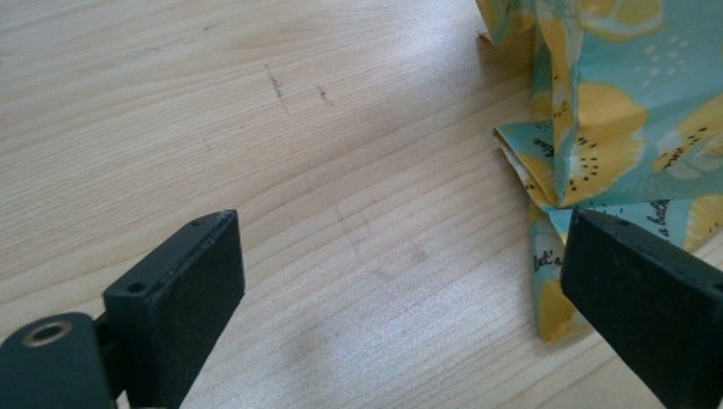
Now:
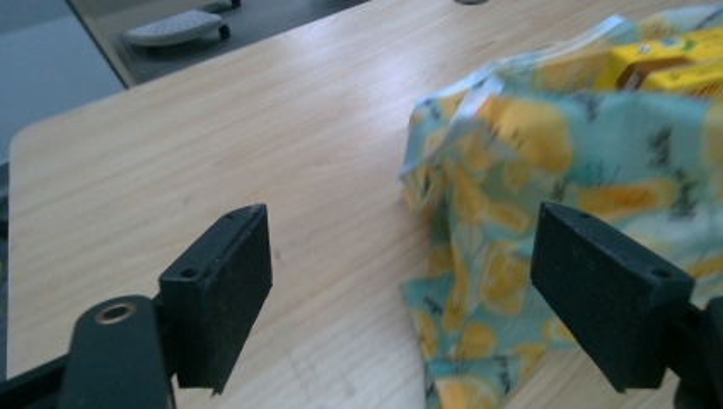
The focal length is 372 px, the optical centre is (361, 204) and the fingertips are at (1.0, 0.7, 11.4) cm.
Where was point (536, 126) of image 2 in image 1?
out of view
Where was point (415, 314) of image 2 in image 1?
[518, 161]
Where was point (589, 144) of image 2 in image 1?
out of view
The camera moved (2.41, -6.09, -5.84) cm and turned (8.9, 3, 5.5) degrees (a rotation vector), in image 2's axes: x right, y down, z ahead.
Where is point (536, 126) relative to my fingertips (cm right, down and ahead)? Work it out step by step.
Match in image 1: out of view, so can't triangulate
Depth by eye ~ 16.2 cm
Right of the camera = (x - centre x) * depth / focal length = (536 - 361) * 16.2 / 372 = 7.6 cm
Down from the camera = (y - centre y) * depth / focal length = (126 - 204) * 16.2 / 372 = -3.4 cm
From the fingertips = (right, down, depth) - fingertips = (7.6, -3.4, 16.2) - (1.0, 0.7, 11.4) = (6.6, -4.1, 4.8) cm
Would the fingertips close on that exact spot? no
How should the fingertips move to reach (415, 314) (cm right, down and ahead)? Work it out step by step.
Match in image 1: (518, 161)
Lens distortion: small
Corrected for the turn = (518, 161) rotated by (-8.9, -3, -5.5) degrees = (492, 206)
Disparity in y = 206 - 314 = -108 px
Pixels from centre = 206 - 204 = 2 px
Depth = (focal length * move down - pixels from centre * move ahead) / disparity = (372 * (-6.09) - 2 * (-5.84)) / (-108) = (-2265.48 - (-11.68)) / (-108) = -2253.8 / (-108) = 20.9 cm
Right of the camera = (x - centre x) * depth / focal length = (415 - 361) * 20.9 / 372 = 3.0 cm
Down from the camera = (y - centre y) * depth / focal length = (314 - 204) * 20.9 / 372 = 6.2 cm
From the fingertips = (right, down, depth) - fingertips = (3.0, 6.2, 20.9) - (1.0, 0.7, 11.4) = (2.0, 5.5, 9.5) cm
Would the fingertips close on that exact spot? no
